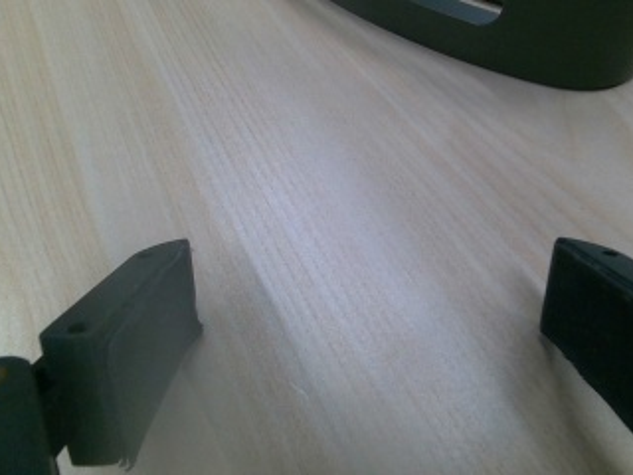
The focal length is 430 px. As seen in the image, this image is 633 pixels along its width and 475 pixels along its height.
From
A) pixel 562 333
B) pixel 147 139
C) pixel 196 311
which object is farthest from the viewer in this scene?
pixel 147 139

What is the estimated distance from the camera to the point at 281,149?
5.02 inches

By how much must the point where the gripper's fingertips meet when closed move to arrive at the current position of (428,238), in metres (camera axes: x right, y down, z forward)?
(0.017, -0.008, 0.000)

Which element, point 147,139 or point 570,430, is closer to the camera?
point 570,430

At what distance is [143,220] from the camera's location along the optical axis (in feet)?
0.384

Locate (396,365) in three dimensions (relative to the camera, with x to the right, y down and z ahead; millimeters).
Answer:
(18, 29, 97)

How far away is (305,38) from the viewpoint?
151 mm

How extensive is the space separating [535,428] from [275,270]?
0.068 m

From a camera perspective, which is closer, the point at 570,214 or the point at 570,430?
the point at 570,430

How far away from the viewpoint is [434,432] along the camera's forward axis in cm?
9.0

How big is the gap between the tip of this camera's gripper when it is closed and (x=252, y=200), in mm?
36

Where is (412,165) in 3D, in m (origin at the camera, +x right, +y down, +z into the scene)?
(0.028, -0.021, 0.123)

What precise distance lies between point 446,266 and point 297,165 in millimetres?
50

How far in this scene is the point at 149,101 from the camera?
138 millimetres

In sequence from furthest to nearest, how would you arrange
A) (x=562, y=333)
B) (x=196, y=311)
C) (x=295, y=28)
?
(x=295, y=28) → (x=196, y=311) → (x=562, y=333)

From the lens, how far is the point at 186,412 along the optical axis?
9.4cm

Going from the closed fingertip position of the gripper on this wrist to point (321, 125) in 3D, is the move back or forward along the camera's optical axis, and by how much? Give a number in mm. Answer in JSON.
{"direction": "forward", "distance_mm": 19}

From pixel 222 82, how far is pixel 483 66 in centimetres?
8.7

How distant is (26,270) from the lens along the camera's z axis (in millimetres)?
111

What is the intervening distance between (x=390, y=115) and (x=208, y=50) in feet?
0.223

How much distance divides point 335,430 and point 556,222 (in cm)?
7.9

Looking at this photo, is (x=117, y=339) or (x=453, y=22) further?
(x=453, y=22)

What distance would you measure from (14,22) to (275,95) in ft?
0.344

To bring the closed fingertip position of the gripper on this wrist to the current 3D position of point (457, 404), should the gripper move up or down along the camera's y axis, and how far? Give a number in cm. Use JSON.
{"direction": "down", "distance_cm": 2.8}

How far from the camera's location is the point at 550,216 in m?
0.114

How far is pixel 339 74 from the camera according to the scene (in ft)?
0.466

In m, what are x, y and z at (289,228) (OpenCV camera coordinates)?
(-0.007, -0.002, 0.114)
